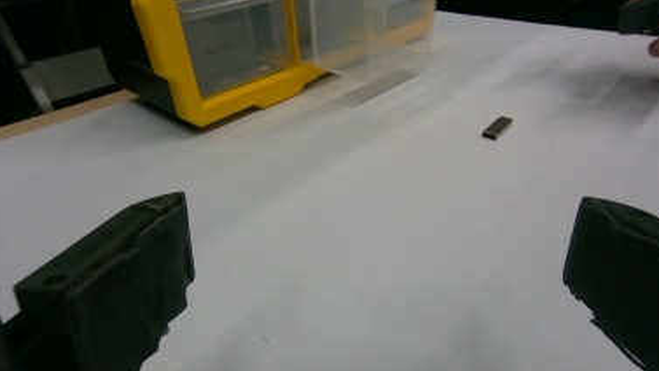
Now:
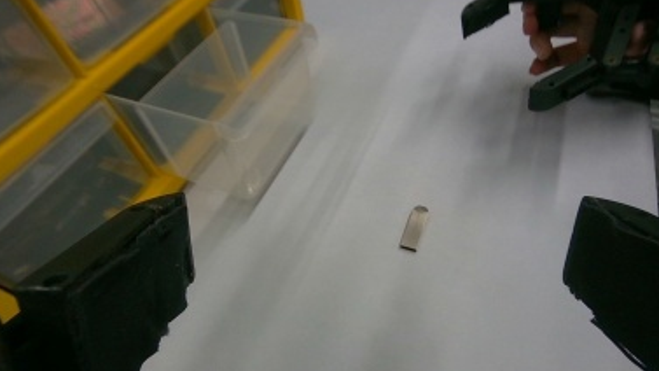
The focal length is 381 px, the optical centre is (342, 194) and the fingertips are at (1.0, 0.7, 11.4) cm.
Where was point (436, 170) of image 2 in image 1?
[525, 103]
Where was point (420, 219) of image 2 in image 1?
[504, 124]
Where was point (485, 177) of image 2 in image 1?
[570, 113]
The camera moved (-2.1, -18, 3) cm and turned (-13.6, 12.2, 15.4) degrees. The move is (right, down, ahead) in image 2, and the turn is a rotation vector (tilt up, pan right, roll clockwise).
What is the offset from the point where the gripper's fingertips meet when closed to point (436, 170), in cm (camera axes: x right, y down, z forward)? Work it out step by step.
In image 1: (525, 103)
Lens distortion: small
Corrected for the turn = (525, 103) rotated by (13.6, -12.2, -15.4) degrees = (404, -27)
Parallax in y = -27 - 170 = -197 px
Pixels from centre = -27 - 194 = -221 px
Depth = (focal length * move down - pixels from centre * move ahead) / parallax = (381 * (-18) - (-221) * 3) / (-197) = (-6858 - (-663)) / (-197) = -6195 / (-197) = 31.4 cm
Right of the camera = (x - centre x) * depth / focal length = (436 - 342) * 31.4 / 381 = 7.7 cm
Down from the camera = (y - centre y) * depth / focal length = (170 - 194) * 31.4 / 381 = -2.0 cm
From the fingertips = (right, down, depth) - fingertips = (7.7, -2.0, 31.4) - (1.0, 0.7, 11.4) = (6.7, -2.7, 20.0) cm
Between the fingers? no
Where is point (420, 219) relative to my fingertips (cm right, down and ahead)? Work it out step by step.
In image 1: (504, 124)
Lens distortion: small
Corrected for the turn = (504, 124) rotated by (13.6, -12.2, -15.4) degrees = (388, 1)
Parallax in y = 1 - 219 = -218 px
Pixels from centre = 1 - 194 = -193 px
Depth = (focal length * move down - pixels from centre * move ahead) / parallax = (381 * (-18) - (-193) * 3) / (-218) = (-6858 - (-579)) / (-218) = -6279 / (-218) = 28.8 cm
Right of the camera = (x - centre x) * depth / focal length = (420 - 342) * 28.8 / 381 = 5.9 cm
Down from the camera = (y - centre y) * depth / focal length = (219 - 194) * 28.8 / 381 = 1.9 cm
From the fingertips = (right, down, depth) - fingertips = (5.9, 1.9, 28.8) - (1.0, 0.7, 11.4) = (4.9, 1.2, 17.4) cm
Between the fingers? no
